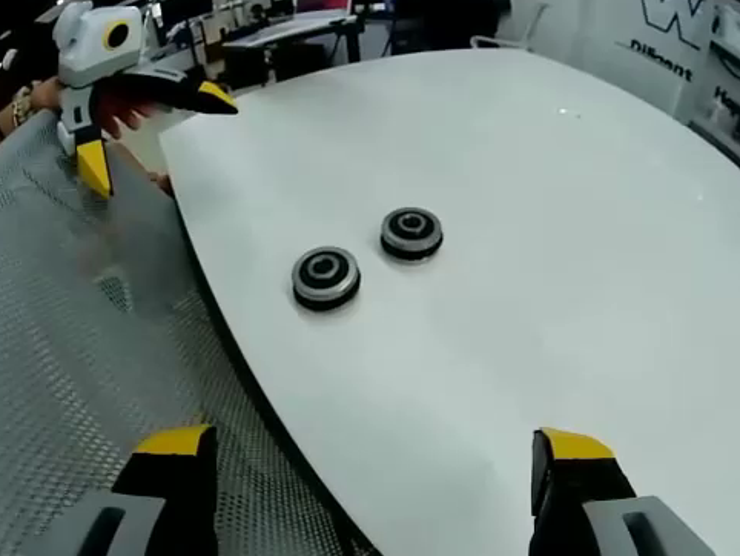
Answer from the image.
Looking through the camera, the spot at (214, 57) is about 224.8 centimetres away.
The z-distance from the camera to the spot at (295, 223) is 25.7 centimetres.
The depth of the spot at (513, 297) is 20.1 centimetres.
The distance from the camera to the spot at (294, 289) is 20.3 centimetres.
